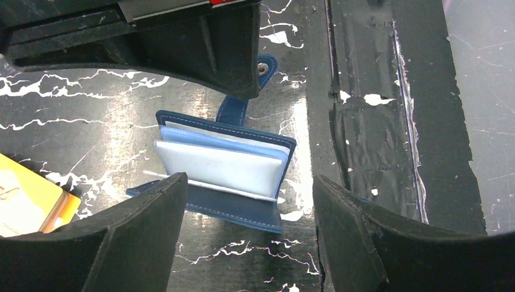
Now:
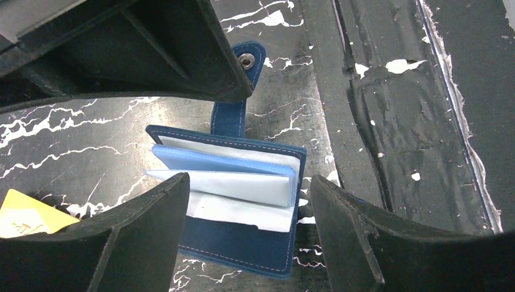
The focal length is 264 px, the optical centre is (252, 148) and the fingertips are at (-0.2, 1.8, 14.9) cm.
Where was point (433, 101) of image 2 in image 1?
[395, 133]
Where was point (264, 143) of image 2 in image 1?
[263, 133]
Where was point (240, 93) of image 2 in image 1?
[250, 93]
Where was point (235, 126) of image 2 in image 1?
[237, 119]
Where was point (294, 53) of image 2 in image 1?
[292, 70]
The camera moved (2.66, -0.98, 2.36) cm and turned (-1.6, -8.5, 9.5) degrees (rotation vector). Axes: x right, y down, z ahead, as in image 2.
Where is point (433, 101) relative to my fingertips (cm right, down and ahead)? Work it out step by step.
Match in image 1: (395, 133)
Lens distortion: small, but the parallax is too slight for a reliable depth
Depth ≈ 20.7 cm
Right of the camera ≈ 14.4 cm
Down from the camera ≈ -3.8 cm
Offset = (right, down, depth) - fingertips = (14.4, -3.8, 20.7) - (-0.2, 1.8, 14.9) = (14.6, -5.6, 5.8) cm
Between the fingers? no
